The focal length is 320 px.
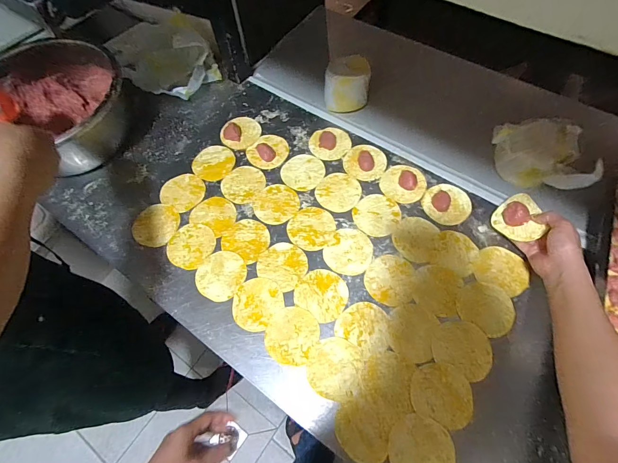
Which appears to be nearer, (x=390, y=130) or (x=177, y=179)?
(x=177, y=179)

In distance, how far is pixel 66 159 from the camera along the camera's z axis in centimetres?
58.2

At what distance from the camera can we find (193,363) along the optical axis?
1.22 m

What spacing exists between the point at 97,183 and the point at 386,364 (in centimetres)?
61.7

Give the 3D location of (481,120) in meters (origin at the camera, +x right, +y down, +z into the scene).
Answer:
(0.436, -0.281, 0.811)

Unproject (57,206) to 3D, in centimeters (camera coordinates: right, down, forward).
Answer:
(-46.0, -4.5, 58.6)

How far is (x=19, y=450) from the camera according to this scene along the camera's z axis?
112.6 cm

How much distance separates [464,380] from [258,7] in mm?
929

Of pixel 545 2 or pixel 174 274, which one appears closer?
pixel 545 2

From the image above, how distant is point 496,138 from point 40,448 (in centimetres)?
166.8

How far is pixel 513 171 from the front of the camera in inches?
22.80

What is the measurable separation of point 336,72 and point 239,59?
0.720ft

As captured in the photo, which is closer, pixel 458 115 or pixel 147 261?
pixel 147 261

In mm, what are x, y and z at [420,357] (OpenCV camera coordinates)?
(163, 185, 469)

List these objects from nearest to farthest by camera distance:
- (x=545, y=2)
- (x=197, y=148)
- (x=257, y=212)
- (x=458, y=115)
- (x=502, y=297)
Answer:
(x=545, y=2), (x=502, y=297), (x=257, y=212), (x=197, y=148), (x=458, y=115)

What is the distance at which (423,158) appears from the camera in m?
0.64

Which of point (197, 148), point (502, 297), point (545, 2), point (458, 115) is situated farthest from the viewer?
point (458, 115)

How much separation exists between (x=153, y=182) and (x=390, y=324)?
1.654 ft

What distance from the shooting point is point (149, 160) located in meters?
0.64

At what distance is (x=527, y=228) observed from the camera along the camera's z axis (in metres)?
0.51

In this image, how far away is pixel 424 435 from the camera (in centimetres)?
42.8

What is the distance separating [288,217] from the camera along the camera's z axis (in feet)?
1.91

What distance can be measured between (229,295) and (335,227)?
21.3 cm
